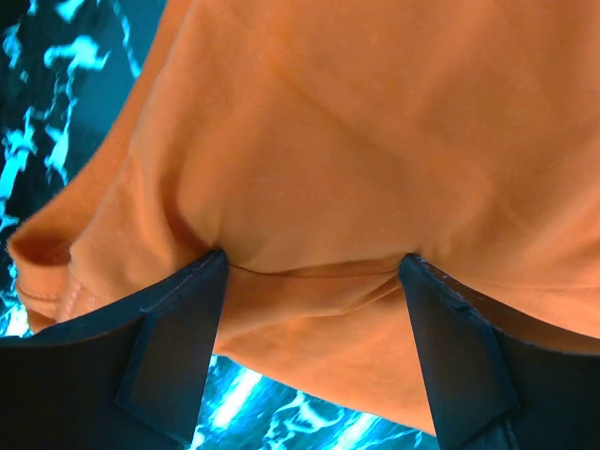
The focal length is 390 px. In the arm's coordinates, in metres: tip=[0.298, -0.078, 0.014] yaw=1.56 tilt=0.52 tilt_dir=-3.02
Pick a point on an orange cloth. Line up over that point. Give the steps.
Orange cloth: at (319, 125)
Where the gripper would land: (314, 264)
Offset right in the image ≈ 0.001 m
Offset up in the image ≈ 0.053 m
Image right, in the arm's axes = (cos(yaw), sin(yaw)) = (cos(1.56), sin(1.56)) = (0.011, 1.000)
Image up, in the arm's axes = (-sin(yaw), cos(yaw)) = (-1.000, 0.011)
Move = offset right × image right + offset up × image up = 0.001 × (0.011, 1.000) + 0.053 × (-1.000, 0.011) = (-0.053, 0.002) m
Target = tip + move = (0.298, -0.078) + (-0.053, 0.002) = (0.245, -0.076) m
Length of the move = √((-0.053)² + 0.002²) = 0.053 m
Lined up already (within 0.02 m)? 0.053 ≥ 0.02, so no
